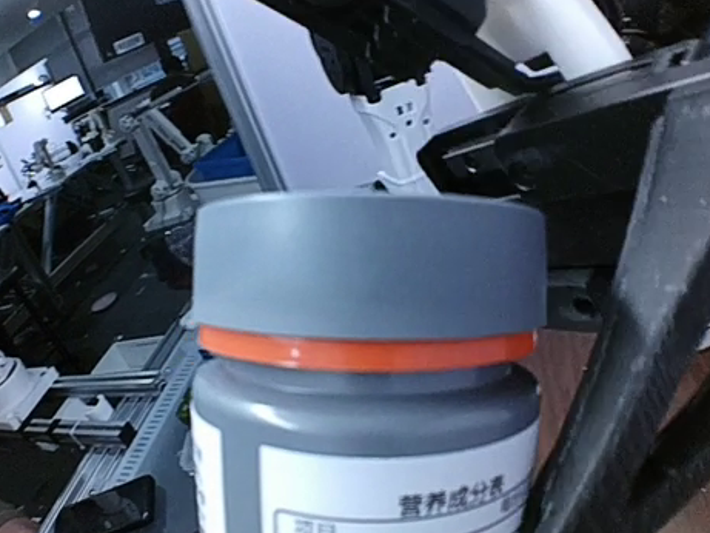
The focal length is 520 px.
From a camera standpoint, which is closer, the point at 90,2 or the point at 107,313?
the point at 90,2

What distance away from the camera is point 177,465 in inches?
23.91

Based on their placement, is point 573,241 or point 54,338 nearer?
point 573,241

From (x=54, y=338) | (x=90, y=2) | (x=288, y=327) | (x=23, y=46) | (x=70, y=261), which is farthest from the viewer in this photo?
(x=23, y=46)

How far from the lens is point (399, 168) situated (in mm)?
467

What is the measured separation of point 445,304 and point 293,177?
747mm

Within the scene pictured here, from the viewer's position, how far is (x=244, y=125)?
0.734m

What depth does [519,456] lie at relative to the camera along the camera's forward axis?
0.060 metres

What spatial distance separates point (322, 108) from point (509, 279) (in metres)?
0.692

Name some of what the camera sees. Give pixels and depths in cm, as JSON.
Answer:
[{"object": "bottle", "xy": [365, 413], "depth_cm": 5.3}]

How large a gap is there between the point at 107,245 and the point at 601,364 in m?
4.425

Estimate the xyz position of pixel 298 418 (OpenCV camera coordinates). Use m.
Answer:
(-0.006, 0.016, 0.053)

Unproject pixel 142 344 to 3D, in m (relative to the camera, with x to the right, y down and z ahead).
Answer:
(-0.597, 0.218, 1.379)

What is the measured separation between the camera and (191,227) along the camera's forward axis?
1061 millimetres

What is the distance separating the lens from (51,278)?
129.55 inches

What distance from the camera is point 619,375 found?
0.206 ft

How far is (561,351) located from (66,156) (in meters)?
3.966

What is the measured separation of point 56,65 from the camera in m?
3.863
